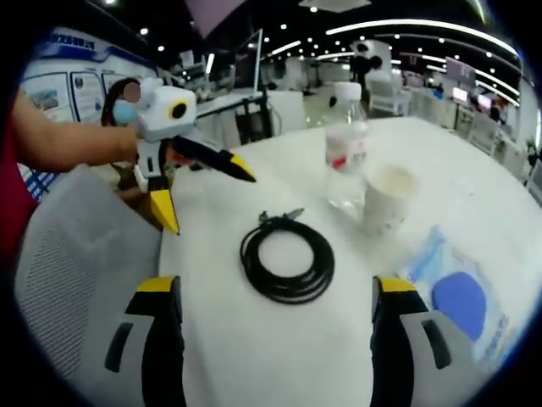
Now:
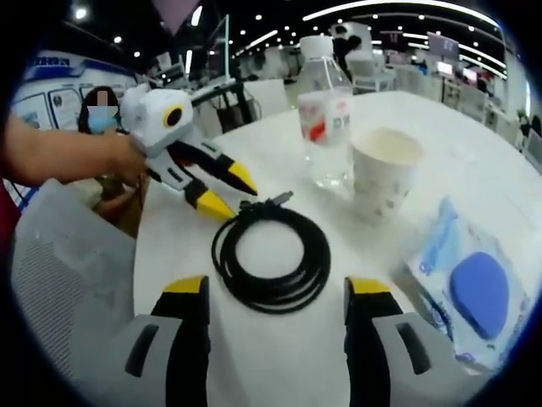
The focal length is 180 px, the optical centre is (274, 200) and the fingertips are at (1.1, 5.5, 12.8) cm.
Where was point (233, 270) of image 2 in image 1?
[253, 267]
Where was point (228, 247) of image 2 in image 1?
[252, 248]
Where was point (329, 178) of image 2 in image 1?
[343, 199]
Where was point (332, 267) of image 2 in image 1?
[336, 272]
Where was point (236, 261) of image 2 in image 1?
[258, 260]
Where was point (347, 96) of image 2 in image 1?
[366, 136]
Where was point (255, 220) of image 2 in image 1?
[274, 230]
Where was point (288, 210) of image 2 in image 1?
[301, 224]
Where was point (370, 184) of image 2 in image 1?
[375, 210]
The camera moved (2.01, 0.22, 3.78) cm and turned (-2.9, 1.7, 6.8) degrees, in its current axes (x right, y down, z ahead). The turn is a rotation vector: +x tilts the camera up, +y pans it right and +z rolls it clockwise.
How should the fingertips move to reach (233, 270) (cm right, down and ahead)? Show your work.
In image 1: (253, 267)
Lens distortion: too large to triangulate
Estimated depth ≈ 15.0 cm
Right of the camera ≈ -3.7 cm
Down from the camera ≈ 6.3 cm
Offset = (right, down, depth) - fingertips = (-3.7, 6.3, 15.0) - (1.1, 5.5, 12.8) = (-4.8, 0.8, 2.2) cm
Would closing now pinch that exact spot? no
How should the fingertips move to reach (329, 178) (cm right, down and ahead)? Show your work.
In image 1: (343, 199)
Lens distortion: small
Corrected for the turn = (343, 199) rotated by (2.9, -1.7, -6.8) degrees = (336, 182)
Parallax in x = 336 - 329 = 7 px, too small to triangulate
Estimated depth ≈ 21.4 cm
Right of the camera ≈ 6.8 cm
Down from the camera ≈ -2.7 cm
Offset = (right, down, depth) - fingertips = (6.8, -2.7, 21.4) - (1.1, 5.5, 12.8) = (5.7, -8.2, 8.6) cm
Would closing now pinch that exact spot? no
